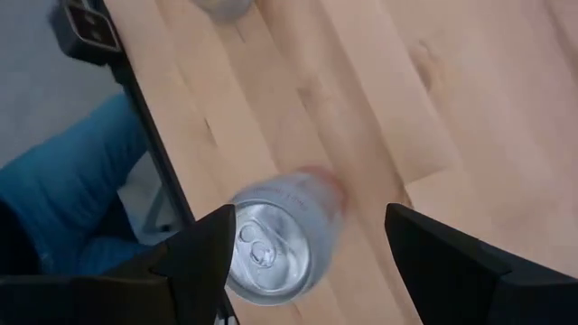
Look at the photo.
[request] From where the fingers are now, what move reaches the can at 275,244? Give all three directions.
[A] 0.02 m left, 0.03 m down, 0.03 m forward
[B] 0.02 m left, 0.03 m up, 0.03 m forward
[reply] A
